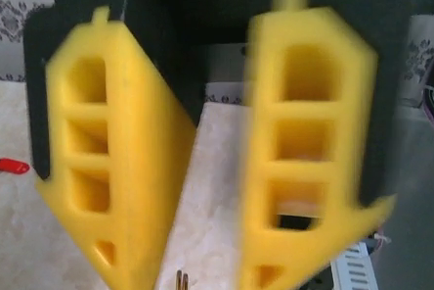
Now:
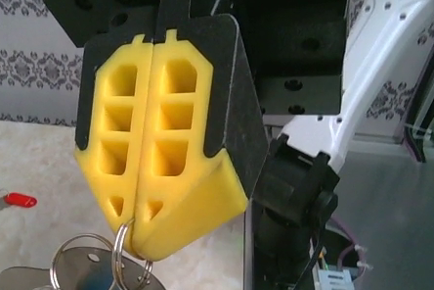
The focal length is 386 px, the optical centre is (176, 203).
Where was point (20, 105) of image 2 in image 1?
[9, 62]
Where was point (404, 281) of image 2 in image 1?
[423, 255]
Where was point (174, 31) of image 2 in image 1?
moved
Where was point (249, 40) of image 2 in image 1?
moved
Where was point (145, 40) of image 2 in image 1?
moved
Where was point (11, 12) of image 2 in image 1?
out of view
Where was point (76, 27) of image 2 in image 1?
moved
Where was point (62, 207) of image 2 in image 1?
hidden
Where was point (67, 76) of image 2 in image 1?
hidden
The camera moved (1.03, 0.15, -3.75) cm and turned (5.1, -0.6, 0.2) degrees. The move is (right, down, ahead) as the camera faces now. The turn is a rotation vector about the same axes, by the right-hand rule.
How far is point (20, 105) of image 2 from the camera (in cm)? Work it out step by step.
In image 1: (9, 62)
Lens distortion: small
Without the rotation = (9, 62) rotated by (-5.1, 0.6, -0.2) degrees = (18, 101)
Disparity in y = 101 − 105 = -4 px, too small to triangulate
Depth ≈ 77.6 cm
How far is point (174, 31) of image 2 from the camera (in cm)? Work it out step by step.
In image 1: it moved, so can't triangulate
Depth ≈ 11.1 cm
